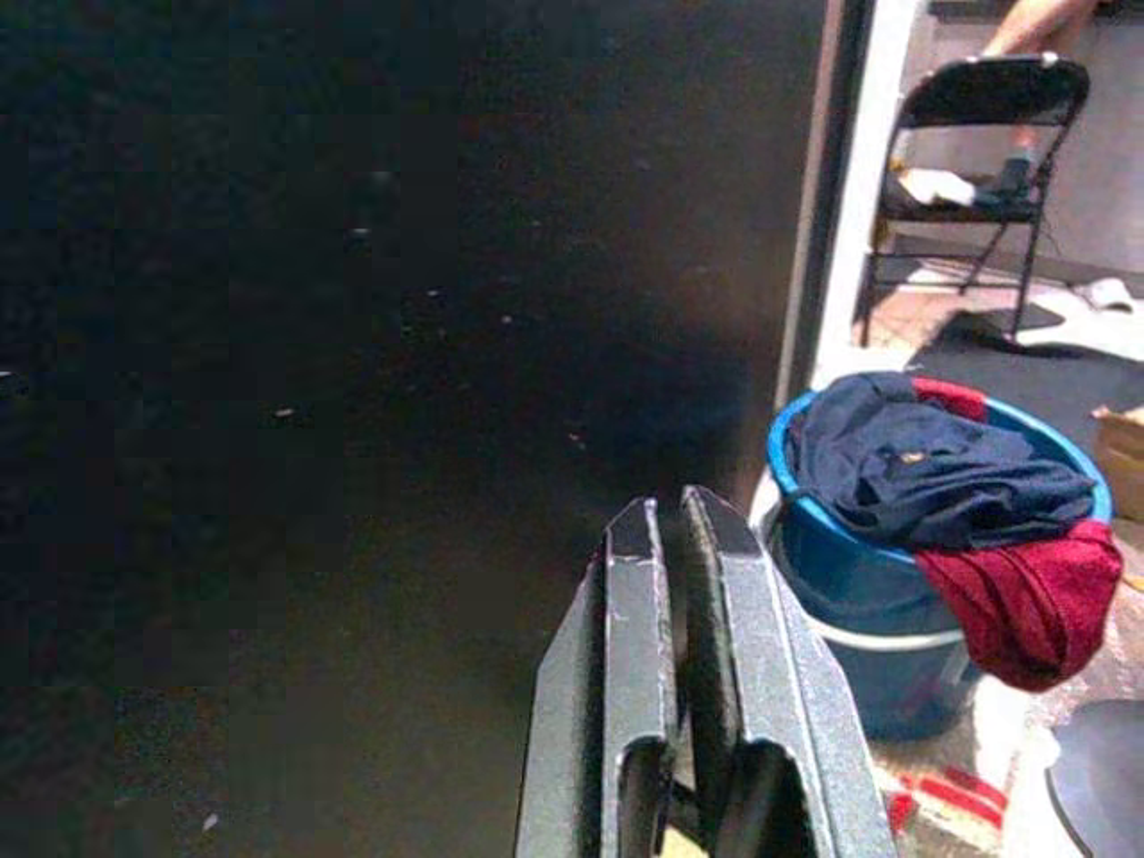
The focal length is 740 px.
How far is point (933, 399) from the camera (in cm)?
80.5
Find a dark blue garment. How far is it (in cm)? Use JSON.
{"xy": [916, 474], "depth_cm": 61.3}
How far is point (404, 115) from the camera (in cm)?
31.5
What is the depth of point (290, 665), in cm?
36.5
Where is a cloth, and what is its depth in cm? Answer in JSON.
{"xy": [1030, 603], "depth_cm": 55.3}
